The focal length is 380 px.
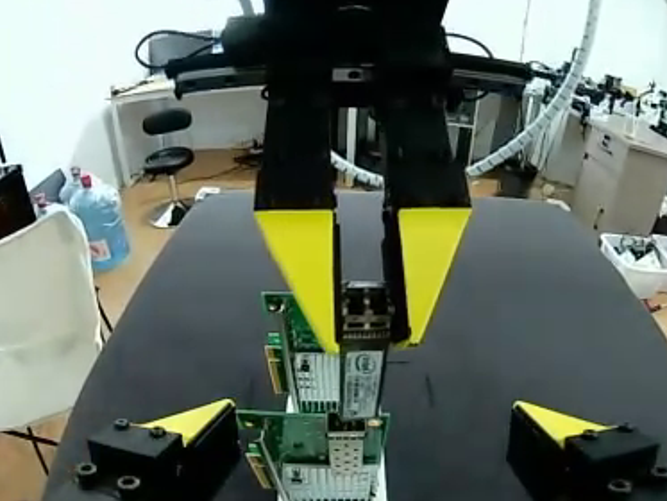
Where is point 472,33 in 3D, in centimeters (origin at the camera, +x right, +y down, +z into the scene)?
(100.6, -166.9, 236.8)

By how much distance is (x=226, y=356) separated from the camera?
353mm

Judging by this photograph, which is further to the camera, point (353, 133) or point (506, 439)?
point (353, 133)

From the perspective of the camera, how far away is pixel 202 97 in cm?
286.0

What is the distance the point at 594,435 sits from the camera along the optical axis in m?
0.062

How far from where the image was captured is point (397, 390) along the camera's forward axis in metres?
0.318

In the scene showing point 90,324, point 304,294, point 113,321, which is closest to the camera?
point 304,294

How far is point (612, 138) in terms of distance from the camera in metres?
1.441

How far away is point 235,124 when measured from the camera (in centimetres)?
300.1

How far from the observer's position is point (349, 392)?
5.08 inches

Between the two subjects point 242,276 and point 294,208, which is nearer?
point 294,208

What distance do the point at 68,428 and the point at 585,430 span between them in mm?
395

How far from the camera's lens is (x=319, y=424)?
0.146 m

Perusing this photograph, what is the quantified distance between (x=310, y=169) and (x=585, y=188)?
7.047 feet

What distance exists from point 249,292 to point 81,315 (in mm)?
793

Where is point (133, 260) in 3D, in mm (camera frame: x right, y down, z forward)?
(-1098, 41, 1852)

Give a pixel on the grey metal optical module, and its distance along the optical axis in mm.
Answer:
[363, 342], 117 mm

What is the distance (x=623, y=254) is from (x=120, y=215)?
8.487 feet
